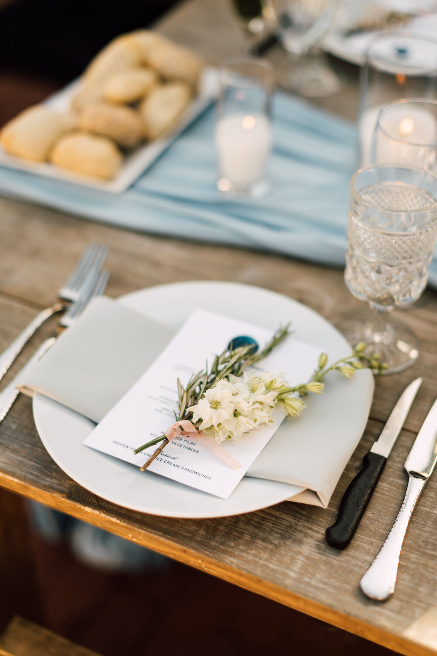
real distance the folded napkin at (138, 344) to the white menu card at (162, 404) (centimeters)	8
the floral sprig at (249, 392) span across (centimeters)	6
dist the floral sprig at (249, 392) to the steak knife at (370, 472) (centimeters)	11
